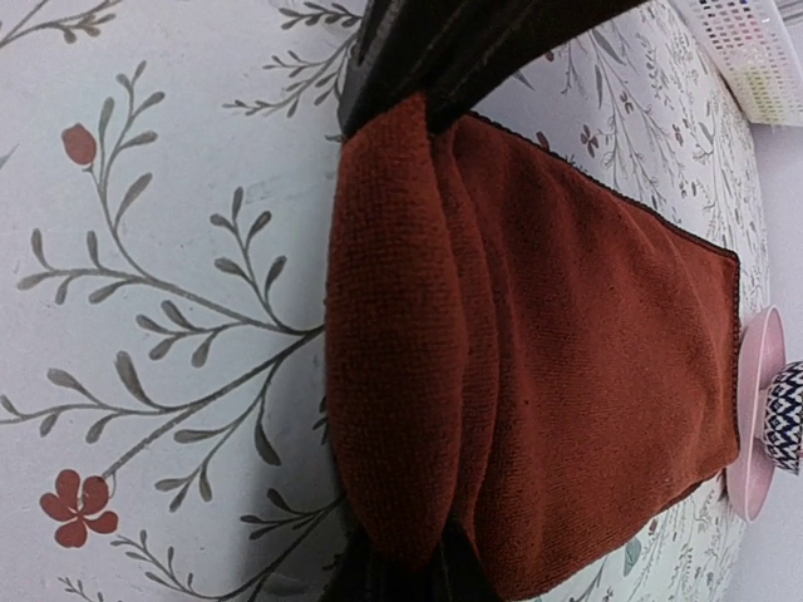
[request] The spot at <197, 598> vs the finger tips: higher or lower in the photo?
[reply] Lower.
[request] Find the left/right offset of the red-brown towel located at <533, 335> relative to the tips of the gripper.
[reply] Right 1.5 inches.
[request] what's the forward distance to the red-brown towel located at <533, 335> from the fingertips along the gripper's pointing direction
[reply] Approximately 1.7 inches.
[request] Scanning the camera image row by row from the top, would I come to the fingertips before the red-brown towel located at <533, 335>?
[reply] No.
